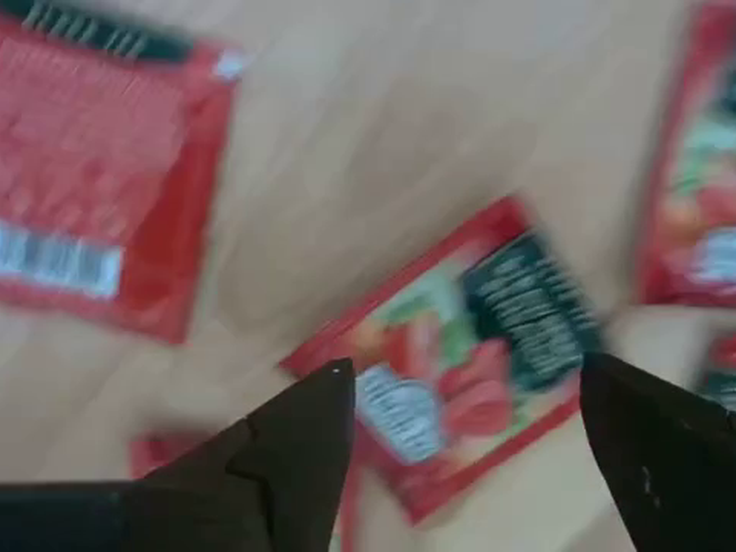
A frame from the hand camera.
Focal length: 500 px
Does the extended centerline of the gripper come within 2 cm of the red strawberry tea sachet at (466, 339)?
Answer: Yep.
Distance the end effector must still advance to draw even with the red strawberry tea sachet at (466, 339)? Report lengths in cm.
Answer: 2.7 cm.
